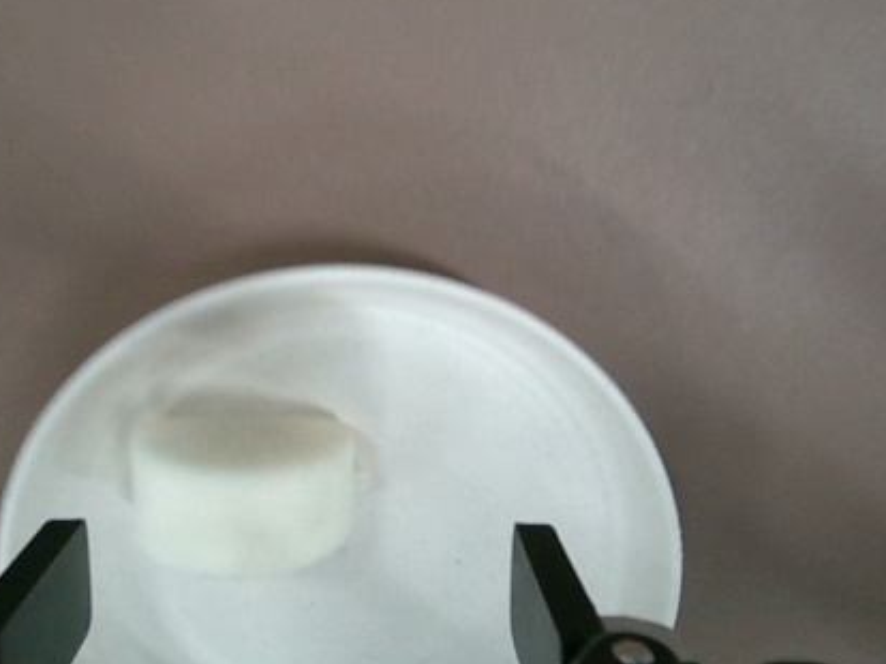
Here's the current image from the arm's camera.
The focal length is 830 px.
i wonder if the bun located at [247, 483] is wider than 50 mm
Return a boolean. True
